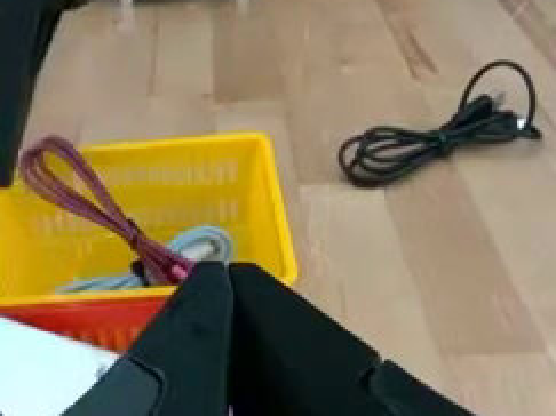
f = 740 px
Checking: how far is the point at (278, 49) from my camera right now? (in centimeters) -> approx. 58.9 cm
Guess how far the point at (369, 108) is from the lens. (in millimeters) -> approx. 519 mm
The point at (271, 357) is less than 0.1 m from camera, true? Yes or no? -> yes
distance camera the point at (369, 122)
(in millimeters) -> approx. 506 mm
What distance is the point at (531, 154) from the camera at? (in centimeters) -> approx. 47.6 cm
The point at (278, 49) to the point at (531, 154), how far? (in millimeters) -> approx. 209 mm
